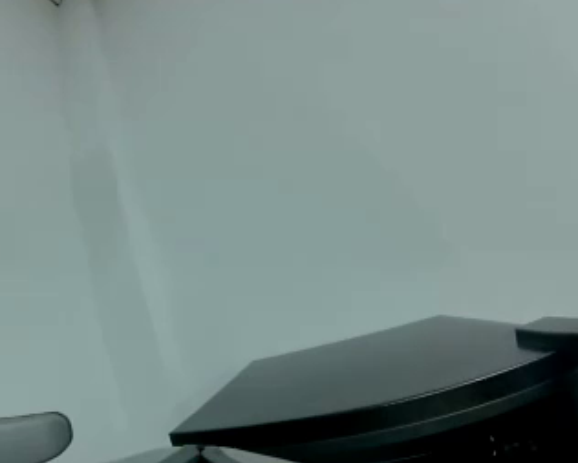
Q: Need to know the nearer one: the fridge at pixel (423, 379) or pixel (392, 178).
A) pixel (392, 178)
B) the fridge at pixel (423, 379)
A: B
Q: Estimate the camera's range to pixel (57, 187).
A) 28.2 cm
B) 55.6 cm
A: B
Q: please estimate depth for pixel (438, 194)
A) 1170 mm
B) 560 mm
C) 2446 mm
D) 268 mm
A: B
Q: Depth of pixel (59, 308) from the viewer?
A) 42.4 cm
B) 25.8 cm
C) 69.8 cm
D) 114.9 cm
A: A
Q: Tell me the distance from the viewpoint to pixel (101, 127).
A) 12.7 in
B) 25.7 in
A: B
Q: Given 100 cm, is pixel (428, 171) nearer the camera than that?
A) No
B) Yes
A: B
